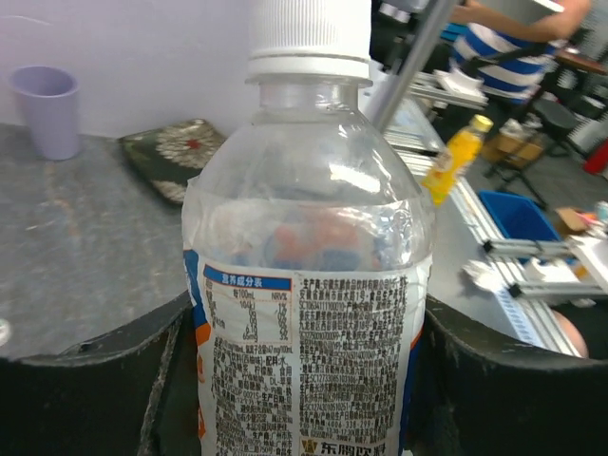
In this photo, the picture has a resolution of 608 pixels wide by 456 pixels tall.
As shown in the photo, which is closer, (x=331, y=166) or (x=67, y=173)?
(x=331, y=166)

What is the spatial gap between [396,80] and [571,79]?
3.707 meters

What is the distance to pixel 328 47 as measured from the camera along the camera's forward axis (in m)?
0.079

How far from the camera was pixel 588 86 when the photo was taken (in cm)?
319.8

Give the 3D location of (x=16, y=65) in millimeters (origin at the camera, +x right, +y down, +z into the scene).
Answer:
(-492, -275, 618)

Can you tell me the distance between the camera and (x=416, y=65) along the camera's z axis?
1.638 feet

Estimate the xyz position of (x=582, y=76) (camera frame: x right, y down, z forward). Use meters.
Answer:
(2.386, -1.334, 3.211)

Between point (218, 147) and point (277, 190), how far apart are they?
2.337 feet

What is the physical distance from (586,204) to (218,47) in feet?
10.752

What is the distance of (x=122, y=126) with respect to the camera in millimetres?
739

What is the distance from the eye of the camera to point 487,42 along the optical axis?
1.356 meters

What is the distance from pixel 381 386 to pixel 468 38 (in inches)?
65.35

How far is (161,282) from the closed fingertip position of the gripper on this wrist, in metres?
0.439

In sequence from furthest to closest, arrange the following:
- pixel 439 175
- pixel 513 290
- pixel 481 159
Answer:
pixel 481 159 → pixel 439 175 → pixel 513 290

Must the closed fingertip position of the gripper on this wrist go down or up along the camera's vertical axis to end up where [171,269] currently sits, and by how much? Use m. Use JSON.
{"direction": "down", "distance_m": 0.041}

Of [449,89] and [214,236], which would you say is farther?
[449,89]

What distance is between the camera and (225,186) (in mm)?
82

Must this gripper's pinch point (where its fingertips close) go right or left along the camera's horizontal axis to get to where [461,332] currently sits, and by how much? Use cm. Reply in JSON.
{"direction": "right", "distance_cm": 3.5}

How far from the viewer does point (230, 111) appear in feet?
2.523

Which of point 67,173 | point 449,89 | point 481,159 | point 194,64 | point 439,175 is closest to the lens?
point 67,173

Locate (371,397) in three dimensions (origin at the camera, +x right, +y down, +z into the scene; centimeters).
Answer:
(1.5, 4.0, 8.7)

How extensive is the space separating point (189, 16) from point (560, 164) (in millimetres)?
3668

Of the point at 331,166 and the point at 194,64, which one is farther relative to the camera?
the point at 194,64

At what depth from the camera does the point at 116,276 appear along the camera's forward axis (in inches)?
20.24

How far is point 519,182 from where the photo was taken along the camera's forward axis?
278.7cm

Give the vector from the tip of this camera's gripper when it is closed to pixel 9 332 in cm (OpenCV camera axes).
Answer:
(-34.7, 10.2, 27.8)

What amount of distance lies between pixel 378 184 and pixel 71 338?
0.495m
